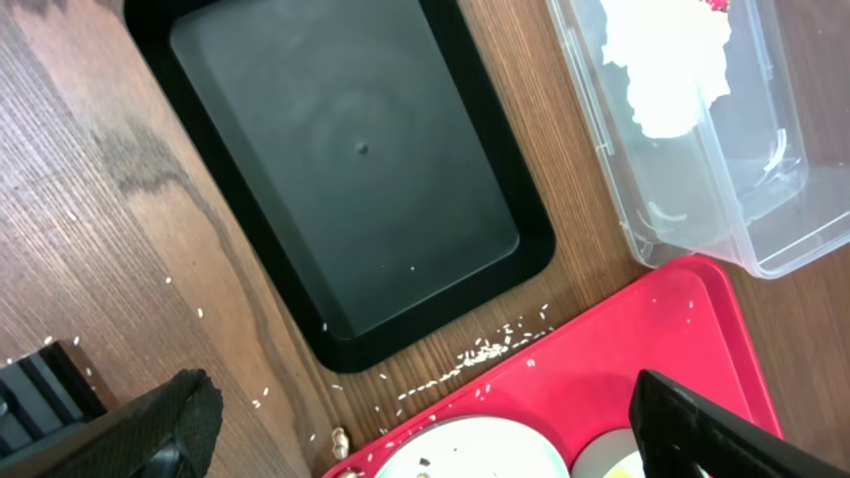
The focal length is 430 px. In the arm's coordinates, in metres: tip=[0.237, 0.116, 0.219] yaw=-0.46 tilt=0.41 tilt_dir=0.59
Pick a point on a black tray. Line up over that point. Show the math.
Black tray: at (332, 93)
Where the gripper would land: (358, 253)
Gap right in the image ≈ -0.017 m
Gap up in the image ≈ 0.114 m
Image right, in the arm's axes = (cos(yaw), sin(yaw)) = (cos(-0.46), sin(-0.46)) = (0.896, -0.444)
Image up, in the arm's axes = (-sin(yaw), cos(yaw)) = (0.444, 0.896)
Move = gap right × image right + gap up × image up = -0.017 × (0.896, -0.444) + 0.114 × (0.444, 0.896) = (0.035, 0.110) m
New position = tip + move = (0.237, 0.116) + (0.035, 0.110) = (0.272, 0.226) m
Distance to move = √(0.035² + 0.110²) = 0.115 m
Already lined up (within 0.02 m)? 0.115 ≥ 0.02, so no
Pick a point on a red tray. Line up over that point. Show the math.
Red tray: at (668, 327)
Where the gripper would land: (358, 253)
Gap right in the image ≈ 0.277 m
Gap up in the image ≈ -0.073 m
Image right, in the arm's axes = (cos(yaw), sin(yaw)) = (cos(-0.46), sin(-0.46)) = (0.896, -0.444)
Image up, in the arm's axes = (-sin(yaw), cos(yaw)) = (0.444, 0.896)
Move = gap right × image right + gap up × image up = 0.277 × (0.896, -0.444) + (-0.073) × (0.444, 0.896) = (0.216, -0.188) m
New position = tip + move = (0.237, 0.116) + (0.216, -0.188) = (0.453, -0.072) m
Distance to move = √(0.216² + (-0.188)²) = 0.286 m
Already lined up (within 0.02 m)? 0.286 ≥ 0.02, so no
